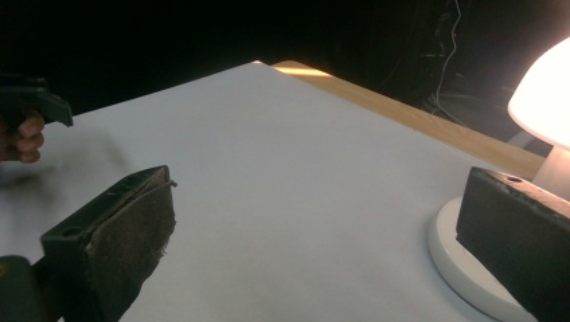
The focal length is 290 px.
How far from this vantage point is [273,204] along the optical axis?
0.32m

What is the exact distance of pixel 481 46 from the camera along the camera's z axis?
164.4 cm

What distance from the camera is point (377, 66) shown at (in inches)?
58.69

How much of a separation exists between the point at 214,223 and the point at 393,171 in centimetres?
21.9

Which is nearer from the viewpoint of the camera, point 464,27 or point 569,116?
point 569,116

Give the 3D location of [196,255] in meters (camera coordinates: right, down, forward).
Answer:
(-0.082, 0.089, 0.273)

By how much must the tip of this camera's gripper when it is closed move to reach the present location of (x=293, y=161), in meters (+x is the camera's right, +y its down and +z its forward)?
(0.003, -0.005, 0.267)

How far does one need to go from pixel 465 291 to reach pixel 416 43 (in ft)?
5.31

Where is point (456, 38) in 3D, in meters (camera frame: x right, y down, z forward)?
(0.996, -0.711, 1.680)

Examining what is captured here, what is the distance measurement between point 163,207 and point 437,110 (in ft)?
6.26

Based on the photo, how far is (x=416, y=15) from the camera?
1467 mm

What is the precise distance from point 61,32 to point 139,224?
712 mm

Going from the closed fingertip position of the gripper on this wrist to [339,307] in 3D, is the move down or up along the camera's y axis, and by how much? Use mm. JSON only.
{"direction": "down", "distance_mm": 111}

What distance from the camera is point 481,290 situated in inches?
8.42

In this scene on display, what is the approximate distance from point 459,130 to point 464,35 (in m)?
1.56

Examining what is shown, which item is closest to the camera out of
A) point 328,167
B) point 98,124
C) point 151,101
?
point 328,167

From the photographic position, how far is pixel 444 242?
0.24 m

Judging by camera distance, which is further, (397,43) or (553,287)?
(397,43)

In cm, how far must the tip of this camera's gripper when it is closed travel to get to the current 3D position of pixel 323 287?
16.9

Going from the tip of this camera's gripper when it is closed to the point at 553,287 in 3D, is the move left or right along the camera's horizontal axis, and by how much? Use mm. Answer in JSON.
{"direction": "right", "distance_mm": 48}

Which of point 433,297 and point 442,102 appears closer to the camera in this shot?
point 433,297

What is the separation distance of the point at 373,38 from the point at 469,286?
1394 mm

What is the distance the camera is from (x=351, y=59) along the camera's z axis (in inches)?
54.35

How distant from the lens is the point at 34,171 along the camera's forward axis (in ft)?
1.23

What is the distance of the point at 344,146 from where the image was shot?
0.40 m

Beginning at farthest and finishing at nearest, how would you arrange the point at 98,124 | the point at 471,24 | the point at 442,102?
1. the point at 442,102
2. the point at 471,24
3. the point at 98,124

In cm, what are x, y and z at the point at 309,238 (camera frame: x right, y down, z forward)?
(2.5, 7.6, 28.6)
